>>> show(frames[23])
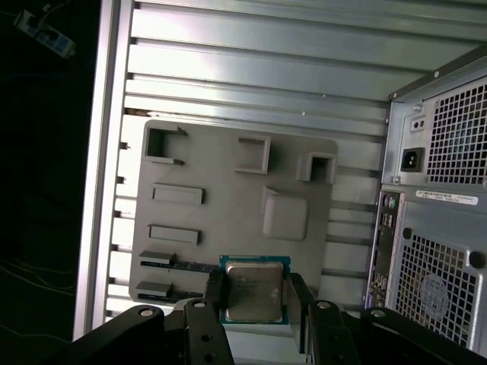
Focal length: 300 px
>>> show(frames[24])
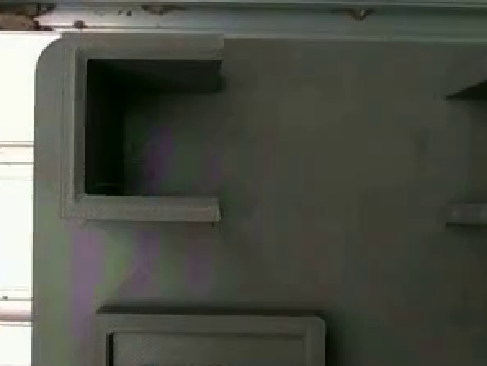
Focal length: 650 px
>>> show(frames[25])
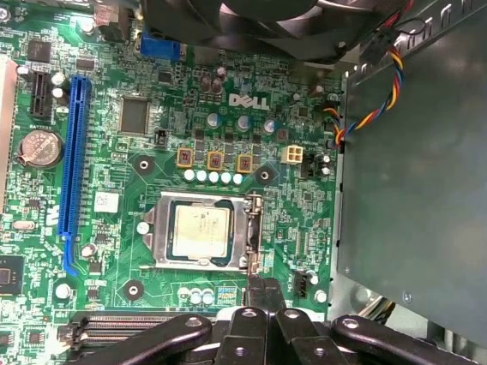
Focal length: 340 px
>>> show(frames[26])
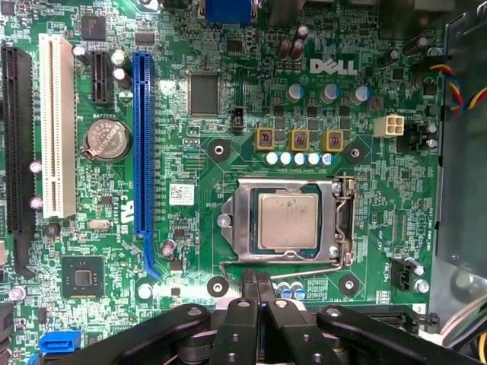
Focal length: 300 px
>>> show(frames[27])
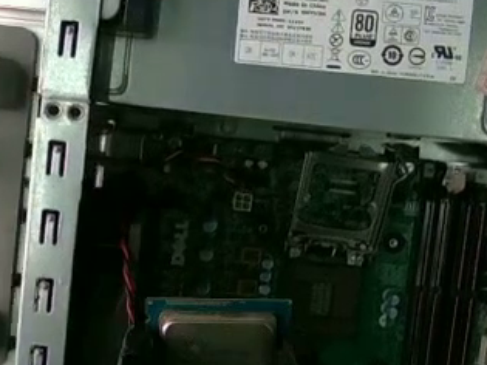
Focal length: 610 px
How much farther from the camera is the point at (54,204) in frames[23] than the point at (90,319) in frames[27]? 97.5 centimetres
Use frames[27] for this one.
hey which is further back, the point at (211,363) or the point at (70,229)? the point at (70,229)
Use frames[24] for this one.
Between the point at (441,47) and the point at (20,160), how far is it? 11.6 centimetres
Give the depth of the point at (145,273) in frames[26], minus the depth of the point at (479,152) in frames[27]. -18.9 centimetres
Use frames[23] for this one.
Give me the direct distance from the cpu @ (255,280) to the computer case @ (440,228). 16.3 centimetres
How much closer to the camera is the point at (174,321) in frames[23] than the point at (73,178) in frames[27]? 8.1 centimetres
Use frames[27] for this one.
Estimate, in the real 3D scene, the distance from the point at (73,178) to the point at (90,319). 5.2 centimetres
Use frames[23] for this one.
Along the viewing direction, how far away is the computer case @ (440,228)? 22.9 centimetres
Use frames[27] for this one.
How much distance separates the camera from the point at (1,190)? 35.4 centimetres
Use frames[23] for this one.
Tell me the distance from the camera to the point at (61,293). 121.2 centimetres
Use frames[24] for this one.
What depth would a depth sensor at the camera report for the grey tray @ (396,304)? 17.4 centimetres
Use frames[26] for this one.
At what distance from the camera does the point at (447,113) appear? 17.9 centimetres
